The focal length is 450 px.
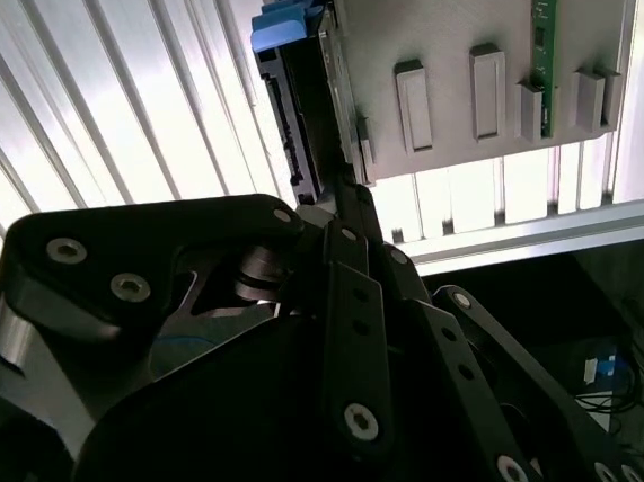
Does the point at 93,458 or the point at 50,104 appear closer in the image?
the point at 93,458

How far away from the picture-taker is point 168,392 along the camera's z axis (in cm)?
6.4

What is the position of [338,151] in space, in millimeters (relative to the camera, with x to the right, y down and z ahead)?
(6, -32, 158)

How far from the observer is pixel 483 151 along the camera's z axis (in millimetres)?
310

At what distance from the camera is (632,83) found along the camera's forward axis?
0.290 meters

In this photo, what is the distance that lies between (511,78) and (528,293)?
3.465 ft

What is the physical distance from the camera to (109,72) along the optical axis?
0.294 metres

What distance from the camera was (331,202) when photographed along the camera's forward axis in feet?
0.511

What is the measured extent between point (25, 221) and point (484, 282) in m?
1.351

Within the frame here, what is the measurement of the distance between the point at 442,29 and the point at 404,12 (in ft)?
0.084

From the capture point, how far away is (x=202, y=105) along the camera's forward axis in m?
0.305

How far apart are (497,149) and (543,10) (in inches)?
3.52

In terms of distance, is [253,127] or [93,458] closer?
[93,458]

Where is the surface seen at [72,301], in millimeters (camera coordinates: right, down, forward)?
(-39, 9, 68)

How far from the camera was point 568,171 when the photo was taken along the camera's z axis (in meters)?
0.325

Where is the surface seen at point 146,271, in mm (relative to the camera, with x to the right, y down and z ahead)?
(-31, 6, 79)

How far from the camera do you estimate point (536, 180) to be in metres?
0.330

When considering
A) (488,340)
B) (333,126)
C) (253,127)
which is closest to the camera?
(488,340)

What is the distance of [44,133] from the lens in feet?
1.044

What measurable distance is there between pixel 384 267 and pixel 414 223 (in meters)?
0.240

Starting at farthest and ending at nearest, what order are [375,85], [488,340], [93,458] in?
[375,85] → [488,340] → [93,458]

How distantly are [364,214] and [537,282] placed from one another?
4.071ft

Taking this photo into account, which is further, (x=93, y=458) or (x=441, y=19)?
(x=441, y=19)
